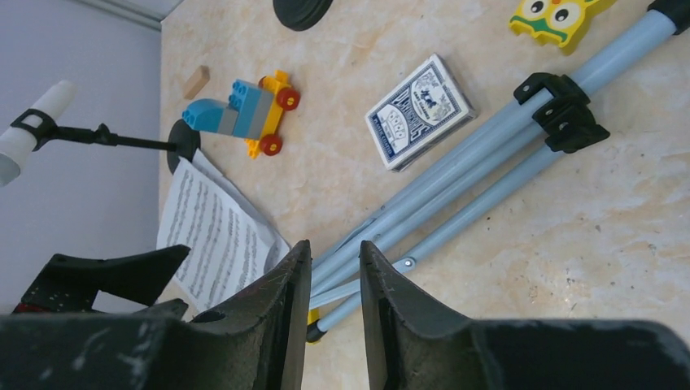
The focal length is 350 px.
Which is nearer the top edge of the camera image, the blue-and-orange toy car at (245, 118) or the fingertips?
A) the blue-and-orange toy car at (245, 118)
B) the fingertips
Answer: A
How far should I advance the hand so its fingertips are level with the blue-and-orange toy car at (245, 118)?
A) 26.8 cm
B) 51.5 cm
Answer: A
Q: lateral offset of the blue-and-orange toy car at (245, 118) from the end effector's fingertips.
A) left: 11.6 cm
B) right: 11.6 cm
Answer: A
